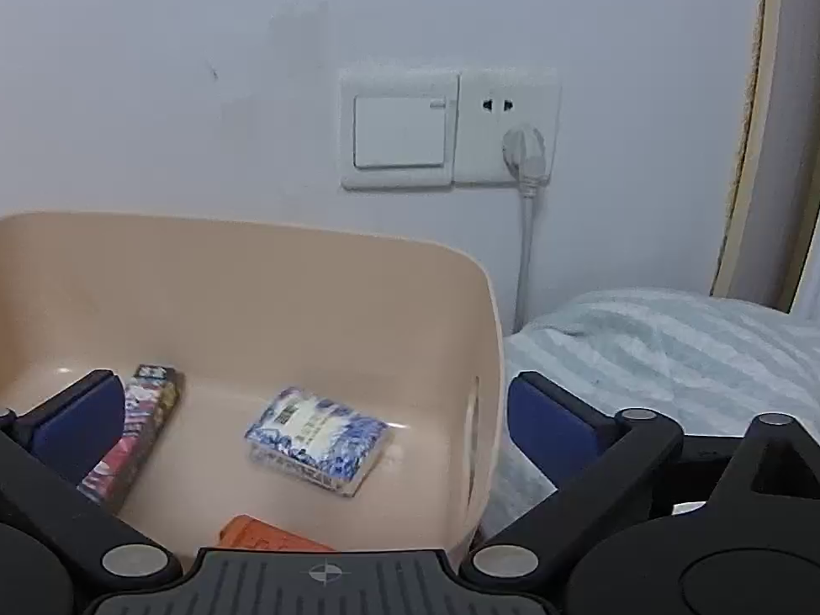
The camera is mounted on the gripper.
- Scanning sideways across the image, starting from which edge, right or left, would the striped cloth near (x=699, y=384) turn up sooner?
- right
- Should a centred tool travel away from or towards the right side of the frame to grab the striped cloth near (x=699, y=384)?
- towards
